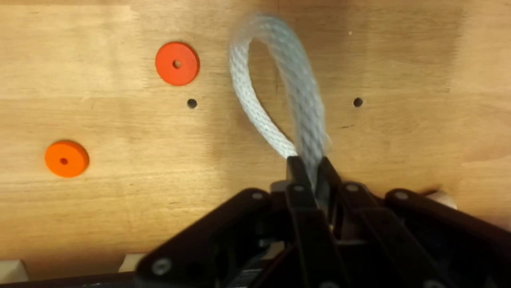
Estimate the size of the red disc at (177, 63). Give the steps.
True size ~ 3.8 cm
Opposite edges: (155, 63), (199, 63)
Size in the image = 199 - 155 = 44 px
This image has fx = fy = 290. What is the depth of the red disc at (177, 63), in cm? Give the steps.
Distance = focal length * true size / size in the image = 290 * 3.8 / 44 = 25.0 cm
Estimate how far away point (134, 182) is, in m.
0.305
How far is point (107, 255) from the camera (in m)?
0.337
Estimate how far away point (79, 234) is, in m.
0.325
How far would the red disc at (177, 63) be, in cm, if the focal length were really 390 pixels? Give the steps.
Distance = focal length * true size / size in the image = 390 * 3.8 / 44 = 33.7 cm
